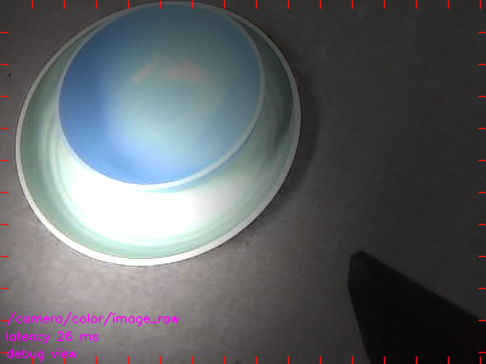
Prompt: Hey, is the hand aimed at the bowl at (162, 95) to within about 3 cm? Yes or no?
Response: no

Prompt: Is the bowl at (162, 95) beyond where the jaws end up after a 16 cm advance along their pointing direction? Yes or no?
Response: yes

